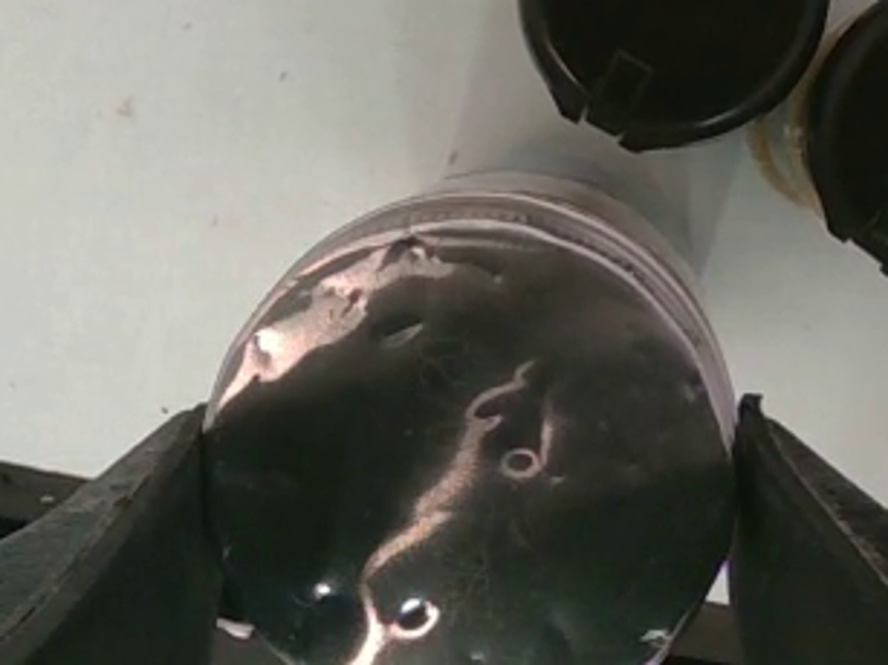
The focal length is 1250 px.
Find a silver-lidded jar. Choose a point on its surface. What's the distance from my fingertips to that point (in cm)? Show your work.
Where the fingertips would meet: at (477, 448), depth ≈ 14.9 cm
Silver-lidded jar: at (475, 400), depth ≈ 13.0 cm
Forward = object depth − fingertip depth = 13.0 − 14.9 = -1.9 cm
Right of the fingertips ≈ 0.0 cm
Down from the fingertips ≈ -0.7 cm
Total distance = √(forward² + right² + down²) = √((-1.9)² + 0.0² + (-0.7)²) = 2.0 cm
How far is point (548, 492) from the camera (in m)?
0.130
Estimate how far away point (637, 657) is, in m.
0.132
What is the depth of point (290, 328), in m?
0.133
